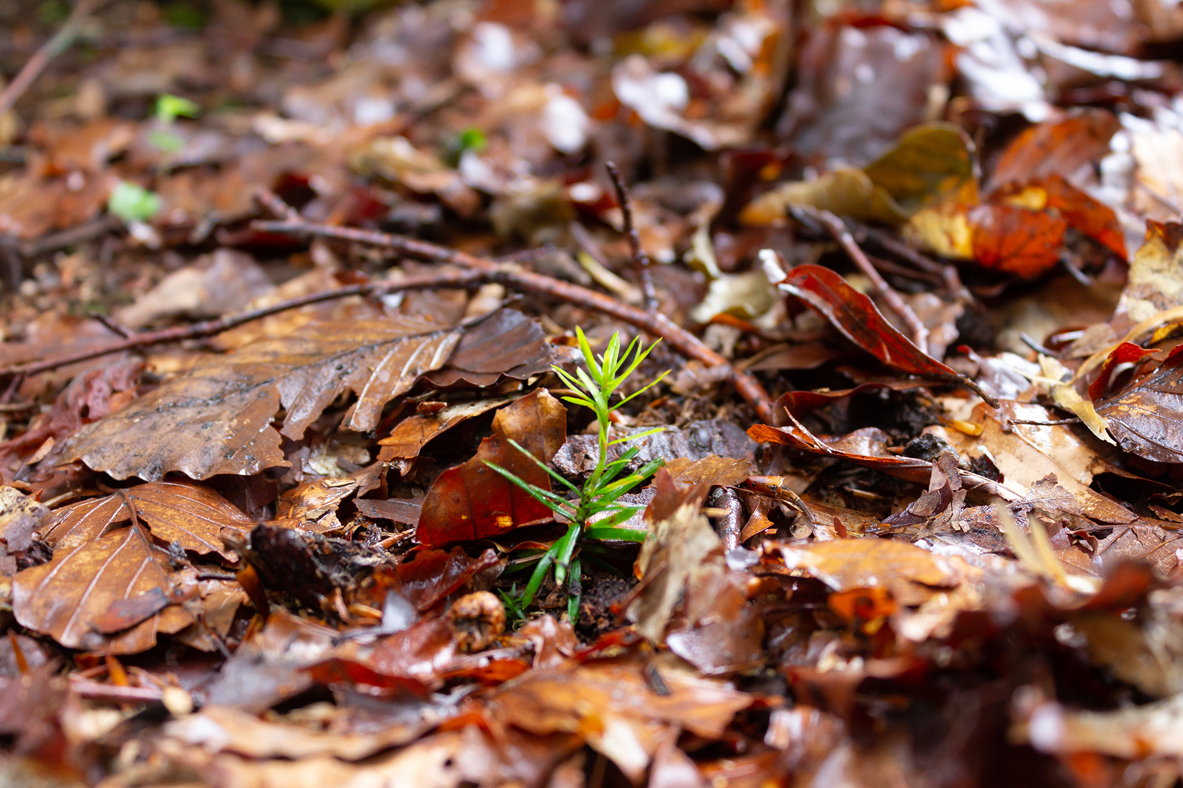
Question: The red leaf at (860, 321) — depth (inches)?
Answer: 7.9 inches

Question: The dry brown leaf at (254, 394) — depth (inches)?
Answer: 8.0 inches

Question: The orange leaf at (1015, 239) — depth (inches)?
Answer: 9.0 inches

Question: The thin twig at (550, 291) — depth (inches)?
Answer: 9.0 inches

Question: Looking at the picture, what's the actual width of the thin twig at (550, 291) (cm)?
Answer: 0.5 centimetres

